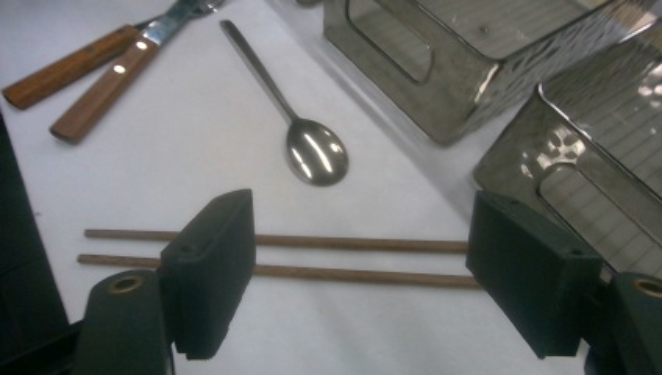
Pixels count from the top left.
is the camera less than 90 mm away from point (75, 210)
No
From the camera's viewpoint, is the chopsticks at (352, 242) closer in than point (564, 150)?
No
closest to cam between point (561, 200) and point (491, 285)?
Point (491, 285) is closest.
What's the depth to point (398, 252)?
Roughly 202 mm.
